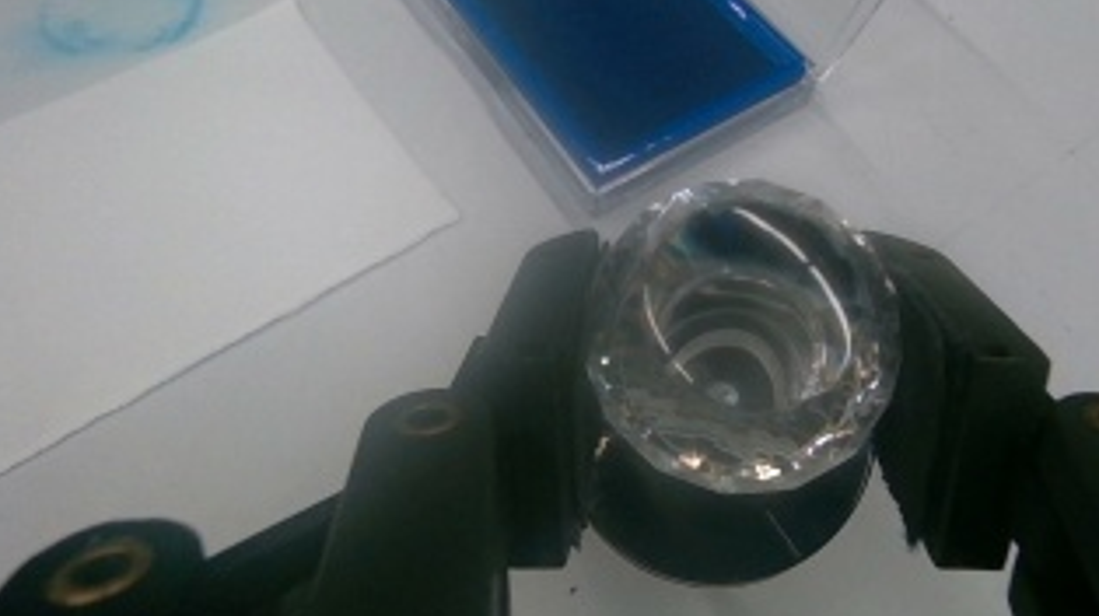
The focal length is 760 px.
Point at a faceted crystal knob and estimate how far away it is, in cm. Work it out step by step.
Location: (743, 355)
Opposite edges: (743, 183), (743, 491)
Apparent span = 491 - 183 = 308 px
Physical span: about 3.6 cm
Depth = focal length * physical span / apparent span = 760 * 3.6 / 308 = 8.9 cm
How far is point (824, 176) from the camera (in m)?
0.244
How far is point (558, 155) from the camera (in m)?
0.227
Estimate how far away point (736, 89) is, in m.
0.239
